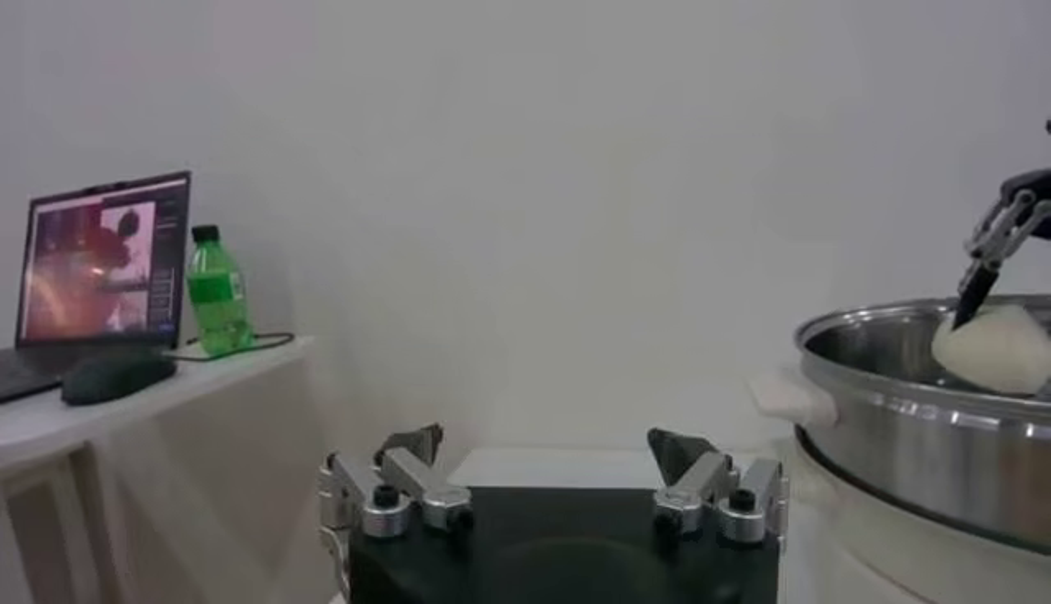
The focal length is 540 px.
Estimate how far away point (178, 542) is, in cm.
113.0
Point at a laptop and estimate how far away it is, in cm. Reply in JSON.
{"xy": [102, 260], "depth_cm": 82.1}
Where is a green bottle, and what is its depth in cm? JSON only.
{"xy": [215, 292], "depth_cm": 69.0}
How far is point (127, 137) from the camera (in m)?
0.936
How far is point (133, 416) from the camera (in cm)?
52.2
